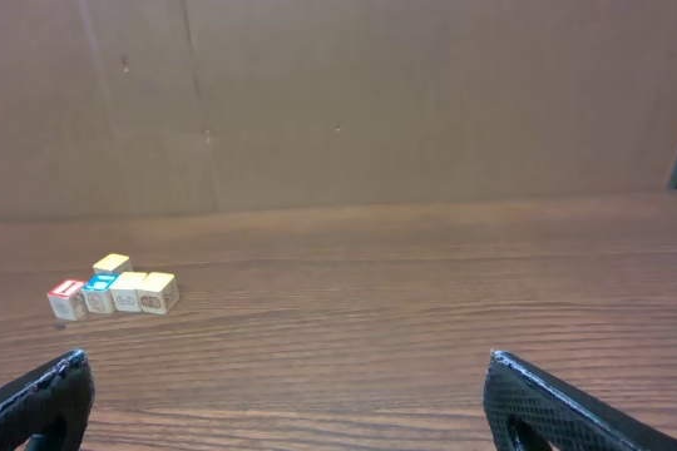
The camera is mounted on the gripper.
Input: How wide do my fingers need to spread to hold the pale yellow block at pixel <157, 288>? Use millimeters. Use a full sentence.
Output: Width-wise, the pale yellow block at pixel <157, 288> comes in at 40 mm.
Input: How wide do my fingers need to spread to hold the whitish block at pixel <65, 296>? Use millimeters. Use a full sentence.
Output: Width-wise, the whitish block at pixel <65, 296> comes in at 35 mm.
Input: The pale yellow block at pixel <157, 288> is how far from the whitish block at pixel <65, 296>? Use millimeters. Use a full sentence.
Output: distance from the whitish block at pixel <65, 296> to the pale yellow block at pixel <157, 288> is roughly 95 mm
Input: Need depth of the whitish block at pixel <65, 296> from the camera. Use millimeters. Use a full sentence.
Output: The distance from the camera to the whitish block at pixel <65, 296> is 413 mm.
